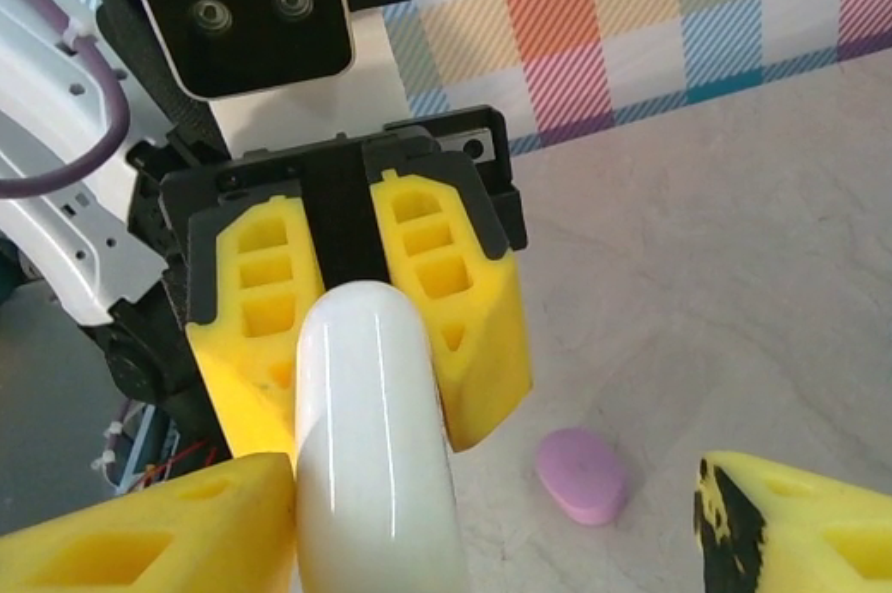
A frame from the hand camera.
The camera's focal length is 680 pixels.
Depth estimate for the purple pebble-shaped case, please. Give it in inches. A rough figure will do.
15 inches
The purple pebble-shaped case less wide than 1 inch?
no
